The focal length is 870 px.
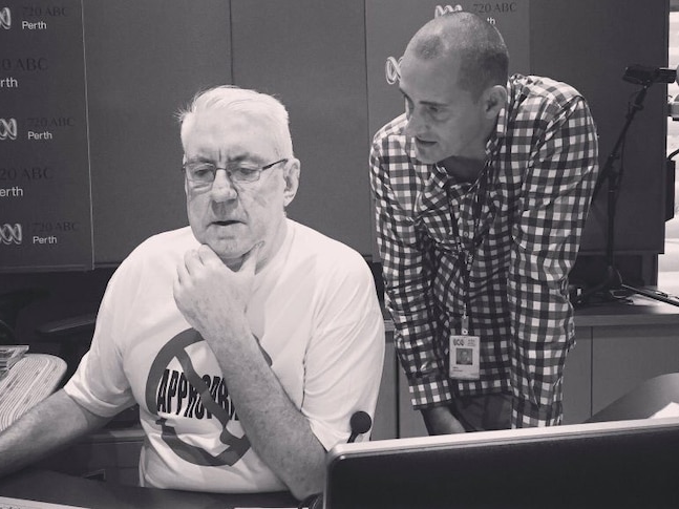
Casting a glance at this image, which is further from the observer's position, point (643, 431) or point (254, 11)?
point (254, 11)

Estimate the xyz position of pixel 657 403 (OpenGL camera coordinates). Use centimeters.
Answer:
(60, -28, -166)

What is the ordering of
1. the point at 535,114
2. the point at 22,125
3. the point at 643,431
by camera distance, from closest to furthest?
the point at 643,431, the point at 535,114, the point at 22,125

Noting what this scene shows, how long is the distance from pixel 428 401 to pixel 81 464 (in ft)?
3.90

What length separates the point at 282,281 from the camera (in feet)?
5.35

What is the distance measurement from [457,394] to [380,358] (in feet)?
2.03

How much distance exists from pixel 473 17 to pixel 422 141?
300 mm

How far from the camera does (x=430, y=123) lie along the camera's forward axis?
1.82 metres

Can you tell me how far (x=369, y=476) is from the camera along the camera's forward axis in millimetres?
753

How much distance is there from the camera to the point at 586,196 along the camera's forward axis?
1.97 meters

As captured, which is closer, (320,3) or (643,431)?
(643,431)

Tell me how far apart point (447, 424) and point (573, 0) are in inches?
88.9

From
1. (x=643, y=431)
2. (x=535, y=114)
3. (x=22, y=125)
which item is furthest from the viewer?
(x=22, y=125)

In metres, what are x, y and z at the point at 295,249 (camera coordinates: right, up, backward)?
(-0.09, 0.01, -1.69)

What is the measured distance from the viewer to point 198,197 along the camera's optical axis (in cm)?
160

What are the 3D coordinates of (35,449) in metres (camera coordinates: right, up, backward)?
(-0.53, -0.34, -1.51)

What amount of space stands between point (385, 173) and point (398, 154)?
6cm

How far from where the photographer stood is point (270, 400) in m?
1.45

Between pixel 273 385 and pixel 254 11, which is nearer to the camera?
pixel 273 385

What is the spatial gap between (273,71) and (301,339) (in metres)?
2.12

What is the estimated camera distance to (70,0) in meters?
3.39

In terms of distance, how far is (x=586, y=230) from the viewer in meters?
3.62

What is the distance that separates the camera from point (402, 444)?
757 mm
